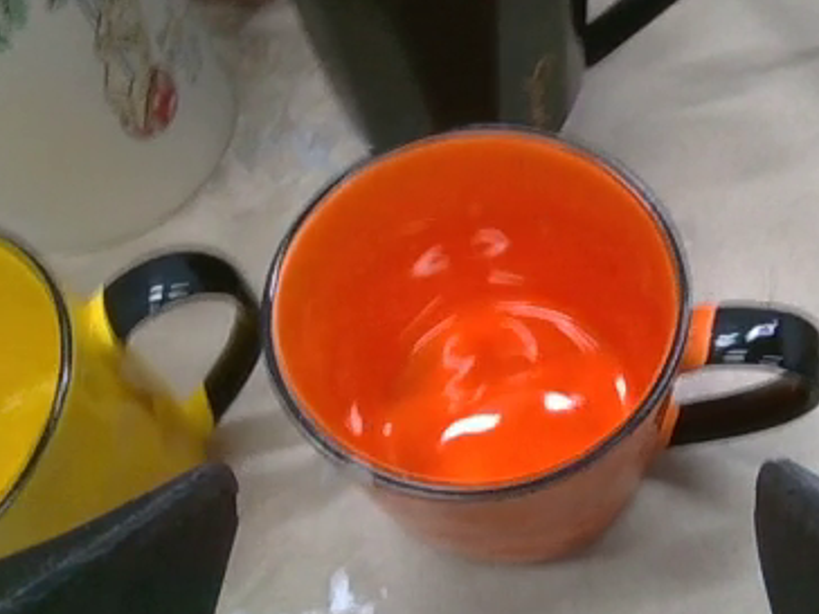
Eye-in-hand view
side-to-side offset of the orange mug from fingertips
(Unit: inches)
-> Left: 0.3 inches.
